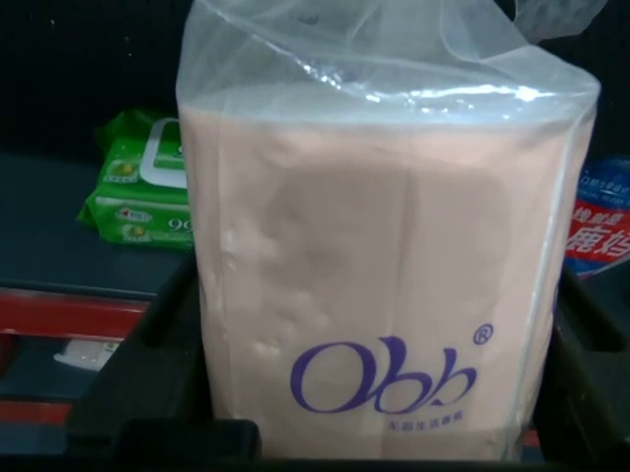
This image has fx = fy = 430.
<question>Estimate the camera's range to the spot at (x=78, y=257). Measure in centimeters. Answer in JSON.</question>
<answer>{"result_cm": 37.5}</answer>
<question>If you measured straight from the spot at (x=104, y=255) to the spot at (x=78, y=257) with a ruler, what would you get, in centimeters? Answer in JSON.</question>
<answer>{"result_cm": 2.1}</answer>
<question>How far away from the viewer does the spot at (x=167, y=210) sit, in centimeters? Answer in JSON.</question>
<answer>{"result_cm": 34.9}</answer>
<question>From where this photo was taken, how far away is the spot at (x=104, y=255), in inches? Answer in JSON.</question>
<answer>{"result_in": 15.0}</answer>
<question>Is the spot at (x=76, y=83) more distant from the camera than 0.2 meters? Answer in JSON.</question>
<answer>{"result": true}</answer>
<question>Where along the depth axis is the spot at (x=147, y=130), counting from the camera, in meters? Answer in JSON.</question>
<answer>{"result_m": 0.374}</answer>
